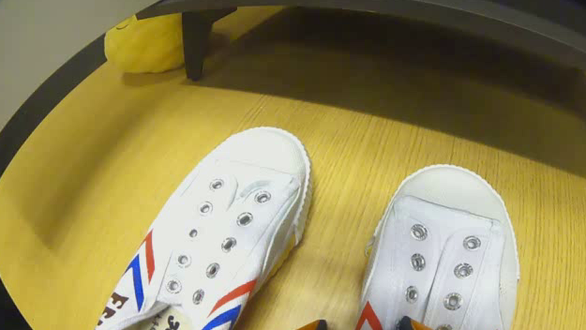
Q: Which of the spot at pixel (157,119) and the spot at pixel (527,186) is the camera farther from?
A: spot at pixel (157,119)
Q: Let me know whether the spot at pixel (217,314) is farther from the camera than 90 mm. Return a boolean.
A: True
Q: Quick one: depth of the spot at pixel (381,167) in mm? Number only.
A: 199
Q: Determine whether the spot at pixel (259,217) is positioned farther from the camera than the spot at pixel (471,52). Return a boolean.
A: False
Q: distance camera the spot at pixel (203,129)
(in mm) Number only.
A: 248
Q: I want to know how far the spot at pixel (381,167) is from the spot at pixel (203,129). (in mm) Number only.
A: 151
